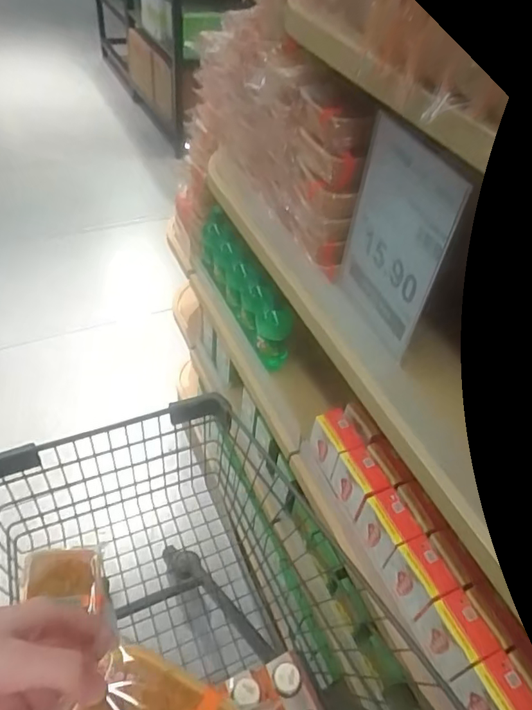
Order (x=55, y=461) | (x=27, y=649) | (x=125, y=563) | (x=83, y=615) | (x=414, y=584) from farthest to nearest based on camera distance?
(x=125, y=563) > (x=55, y=461) > (x=414, y=584) > (x=83, y=615) > (x=27, y=649)

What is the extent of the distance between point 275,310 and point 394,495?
0.350 metres

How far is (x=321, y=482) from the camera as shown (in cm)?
74.2

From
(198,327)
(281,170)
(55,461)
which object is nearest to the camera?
(281,170)

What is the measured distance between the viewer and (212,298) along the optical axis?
1.034 metres

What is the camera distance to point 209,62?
942 millimetres

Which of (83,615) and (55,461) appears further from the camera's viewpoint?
(55,461)

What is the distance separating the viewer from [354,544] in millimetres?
688

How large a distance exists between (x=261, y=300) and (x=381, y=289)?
0.352 m

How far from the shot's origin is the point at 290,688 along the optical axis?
2.034ft

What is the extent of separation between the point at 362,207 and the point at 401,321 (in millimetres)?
139

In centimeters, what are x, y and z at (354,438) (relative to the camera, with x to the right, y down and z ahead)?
(12.1, 11.3, 69.8)

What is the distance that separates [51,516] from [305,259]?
587 millimetres

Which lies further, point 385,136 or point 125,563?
point 125,563

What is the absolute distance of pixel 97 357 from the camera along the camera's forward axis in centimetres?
175.3

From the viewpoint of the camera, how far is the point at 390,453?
2.214 ft

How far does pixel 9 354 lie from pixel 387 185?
1528 mm

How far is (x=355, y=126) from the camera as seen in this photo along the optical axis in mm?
524

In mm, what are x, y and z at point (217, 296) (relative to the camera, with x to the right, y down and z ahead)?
(-96, -116, 1014)

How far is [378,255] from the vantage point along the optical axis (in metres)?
0.550

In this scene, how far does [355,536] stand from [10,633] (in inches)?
19.45

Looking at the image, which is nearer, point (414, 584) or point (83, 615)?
point (83, 615)

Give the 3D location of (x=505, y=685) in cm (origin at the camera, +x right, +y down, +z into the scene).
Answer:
(23.5, 32.5, 50.3)
